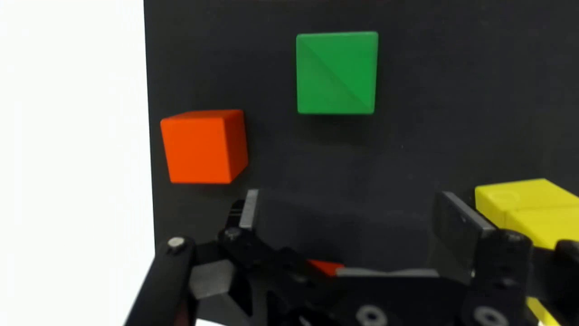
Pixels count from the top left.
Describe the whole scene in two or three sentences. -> A black gripper with its jaws apart is seen from above a dark surface, with a bright white area along the left side. A green cube sits near the top and an orange-red cube is on the left, while yellow blocks are at the right edge. A bit of something red shows behind the gripper at the bottom.
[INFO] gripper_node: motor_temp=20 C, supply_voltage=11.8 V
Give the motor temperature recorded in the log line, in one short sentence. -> The motor temperature is 20 C.
Next: the green cube at (337,73) or the flat black mat at (411,154), which is closer to the camera? -> green cube
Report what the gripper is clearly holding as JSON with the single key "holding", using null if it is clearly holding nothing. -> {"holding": null}
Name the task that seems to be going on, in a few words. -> Picking up or sorting coloured blocks
Measure the width of the green cube at (337,73) from the image. In mm, please. -> 49
